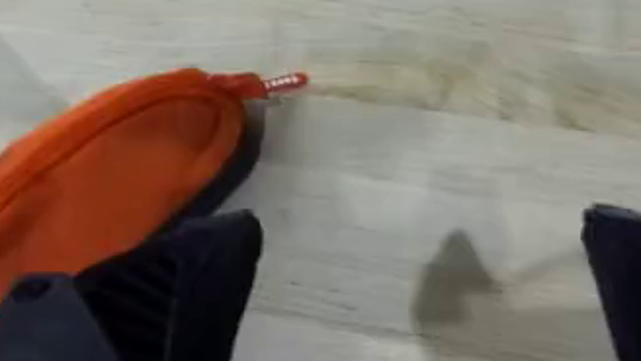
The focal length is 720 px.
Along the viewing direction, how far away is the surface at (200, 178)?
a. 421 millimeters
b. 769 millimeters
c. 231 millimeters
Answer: a
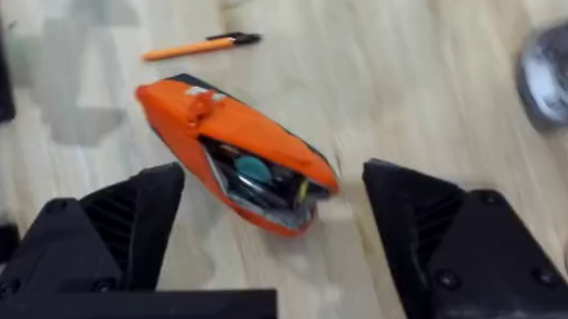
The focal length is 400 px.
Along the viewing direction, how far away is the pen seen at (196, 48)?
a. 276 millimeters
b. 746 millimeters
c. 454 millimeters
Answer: c
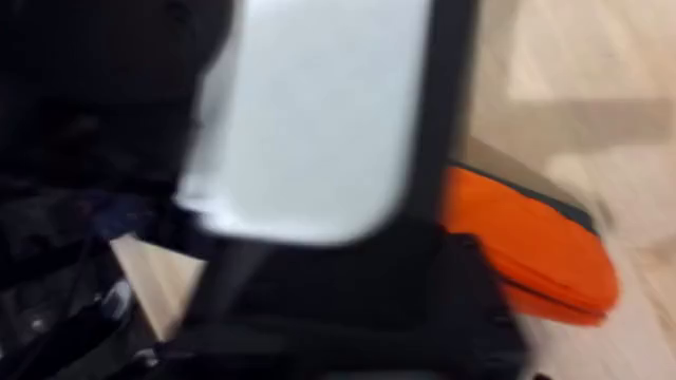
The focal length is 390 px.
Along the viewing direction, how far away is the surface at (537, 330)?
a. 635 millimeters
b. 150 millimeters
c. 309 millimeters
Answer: c
